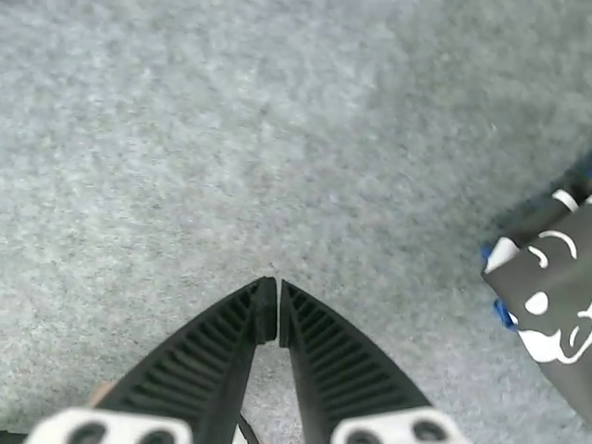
Between pixel column 132, row 397 and the black shirt located at column 555, row 305, the lens is nearest to pixel column 132, row 397.
The real-world distance between the black shirt located at column 555, row 305 and pixel column 450, row 97 is approximately 4 inches.
The distance from pixel column 357, row 398 to pixel column 404, row 243 is 6 inches.
Looking through the camera, pixel column 337, row 182 is about 9 inches away.
Pixel column 450, row 97 appears at a camera distance of 8 inches.
When pixel column 357, row 398 and pixel column 404, row 243 are compared by distance to the camera, the closer is pixel column 357, row 398.
Relative to the camera, pixel column 338, row 36 sits at a depth of 8 inches.
From the viewpoint of this photo, pixel column 561, row 179 is 9 inches away.
